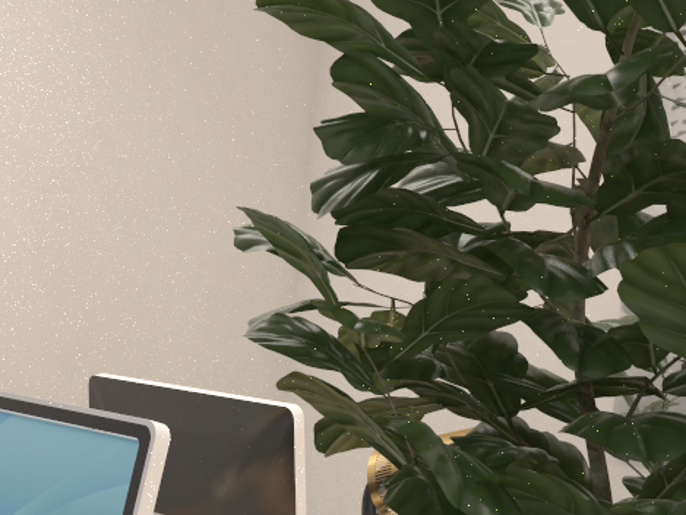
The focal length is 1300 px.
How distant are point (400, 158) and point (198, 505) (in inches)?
53.1

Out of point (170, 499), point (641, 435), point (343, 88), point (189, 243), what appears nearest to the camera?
point (641, 435)

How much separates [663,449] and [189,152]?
2952 millimetres

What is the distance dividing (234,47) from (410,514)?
311cm

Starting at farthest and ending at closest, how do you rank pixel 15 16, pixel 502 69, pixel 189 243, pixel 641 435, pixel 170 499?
pixel 189 243 → pixel 15 16 → pixel 170 499 → pixel 502 69 → pixel 641 435

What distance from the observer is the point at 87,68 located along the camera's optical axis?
328cm

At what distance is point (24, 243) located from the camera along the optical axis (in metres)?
3.15

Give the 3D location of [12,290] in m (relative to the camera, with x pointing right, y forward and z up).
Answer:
(-0.81, 3.13, -0.08)

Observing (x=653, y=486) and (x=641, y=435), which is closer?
(x=641, y=435)

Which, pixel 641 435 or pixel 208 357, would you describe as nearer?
pixel 641 435

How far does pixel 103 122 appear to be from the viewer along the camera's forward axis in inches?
131

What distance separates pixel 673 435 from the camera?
707 millimetres

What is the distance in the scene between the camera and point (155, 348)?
11.5ft

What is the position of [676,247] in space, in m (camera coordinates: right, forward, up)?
(0.15, 0.59, 0.00)

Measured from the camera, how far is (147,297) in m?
3.47

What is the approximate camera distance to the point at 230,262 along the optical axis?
12.2 ft

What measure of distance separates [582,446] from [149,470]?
6.79 feet

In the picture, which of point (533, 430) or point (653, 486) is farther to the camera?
point (533, 430)

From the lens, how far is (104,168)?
10.9 ft

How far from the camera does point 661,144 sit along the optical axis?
725 mm

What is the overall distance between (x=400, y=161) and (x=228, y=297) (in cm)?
293

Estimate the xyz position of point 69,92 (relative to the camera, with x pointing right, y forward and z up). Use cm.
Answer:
(-69, 324, 42)

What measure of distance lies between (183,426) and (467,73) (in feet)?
4.71
